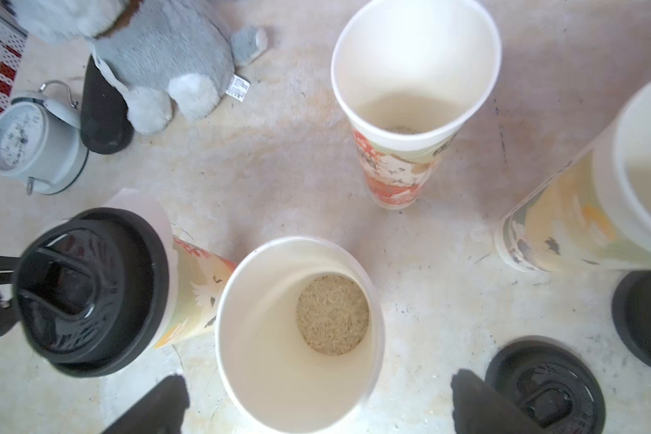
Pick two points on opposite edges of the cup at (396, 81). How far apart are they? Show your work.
Actual size ≈ 8.6 cm
Edge pixels: (337, 40), (460, 126)
Size in pixels = √((460 - 337)² + (126 - 40)²) = 150 px
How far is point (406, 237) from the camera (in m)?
0.30
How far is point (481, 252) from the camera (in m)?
0.28
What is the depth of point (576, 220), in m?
0.16
